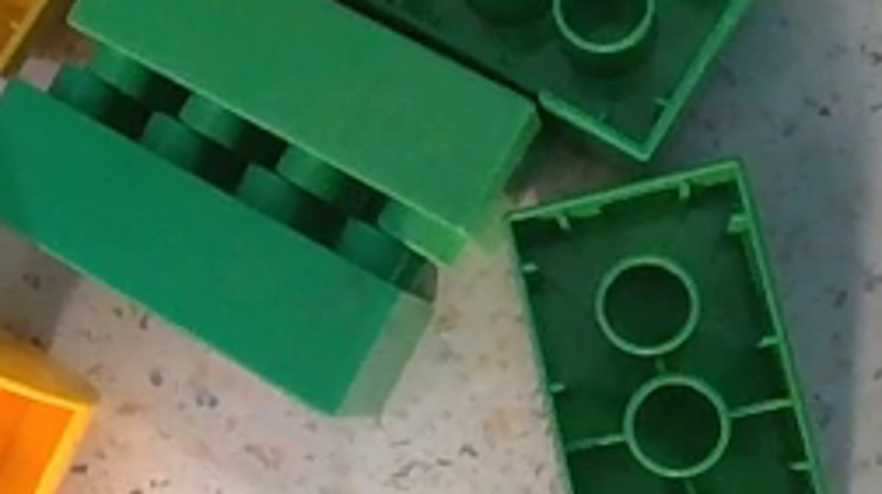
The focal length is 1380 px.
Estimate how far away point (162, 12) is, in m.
0.186
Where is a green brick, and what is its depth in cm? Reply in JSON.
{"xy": [670, 373], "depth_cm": 18.0}
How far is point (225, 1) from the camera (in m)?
0.184
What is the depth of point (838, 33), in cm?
19.6
